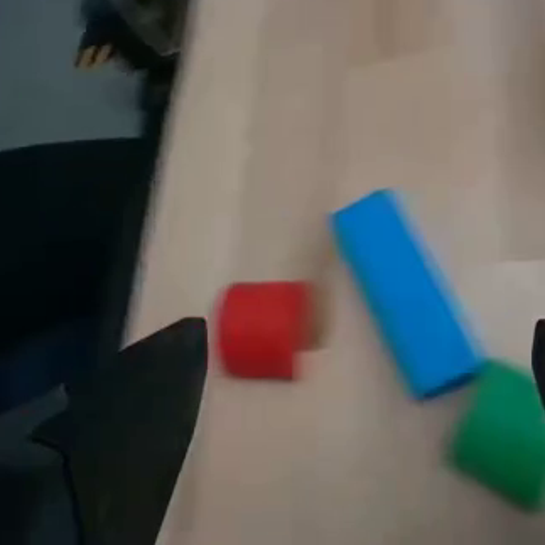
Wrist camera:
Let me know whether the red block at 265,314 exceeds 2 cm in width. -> Yep
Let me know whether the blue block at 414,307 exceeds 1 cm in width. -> Yep
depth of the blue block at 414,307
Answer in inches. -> 7.2
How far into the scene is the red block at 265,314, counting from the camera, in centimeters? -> 19.6
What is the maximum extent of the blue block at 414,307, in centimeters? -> 7.5
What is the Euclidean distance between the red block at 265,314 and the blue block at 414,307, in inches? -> 2.1
